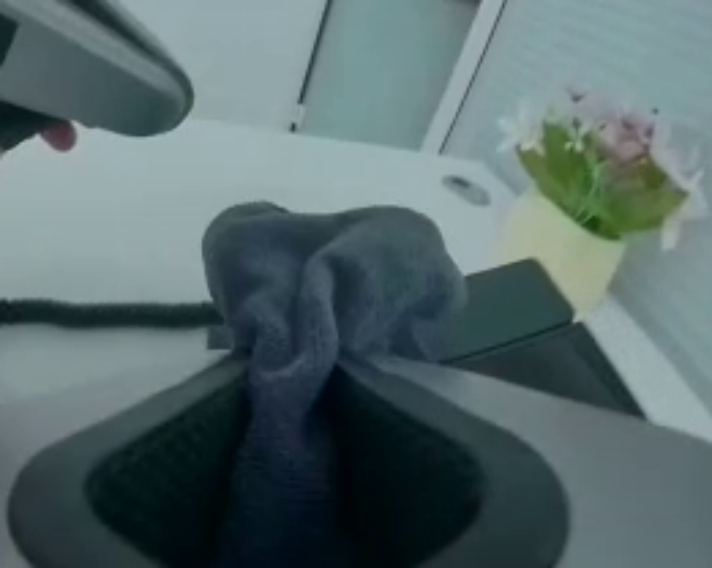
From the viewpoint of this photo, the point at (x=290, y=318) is 4.5 inches away.
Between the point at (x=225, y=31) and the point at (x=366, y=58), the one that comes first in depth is the point at (x=366, y=58).
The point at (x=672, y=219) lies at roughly 12.5 inches from the camera.
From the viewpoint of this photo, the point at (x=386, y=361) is 4.5 inches away.
